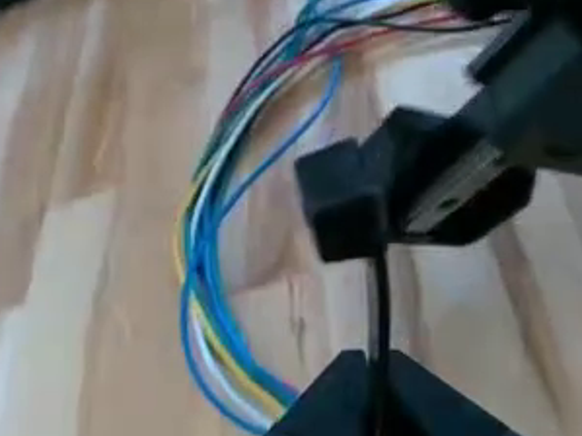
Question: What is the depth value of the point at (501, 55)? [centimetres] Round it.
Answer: 15 centimetres

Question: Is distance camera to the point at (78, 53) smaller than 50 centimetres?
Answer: yes

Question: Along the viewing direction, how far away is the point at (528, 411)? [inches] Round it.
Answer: 7 inches

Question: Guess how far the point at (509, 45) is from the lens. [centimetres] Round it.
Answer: 15 centimetres

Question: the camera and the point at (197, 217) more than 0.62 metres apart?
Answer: no

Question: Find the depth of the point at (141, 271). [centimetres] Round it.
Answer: 26 centimetres

